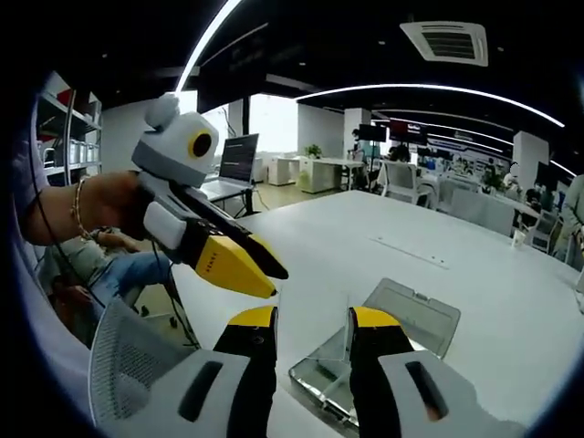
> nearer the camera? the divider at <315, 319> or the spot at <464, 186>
The divider at <315, 319>, by the look of it.
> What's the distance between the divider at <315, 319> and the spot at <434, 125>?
approx 6.92 meters
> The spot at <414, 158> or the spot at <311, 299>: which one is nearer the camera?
That would be the spot at <311, 299>.
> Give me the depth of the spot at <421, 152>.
Looks like 5.13 meters.
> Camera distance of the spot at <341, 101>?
Maybe 5.43 meters.
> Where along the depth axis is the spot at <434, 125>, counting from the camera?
It's about 4.71 meters away.
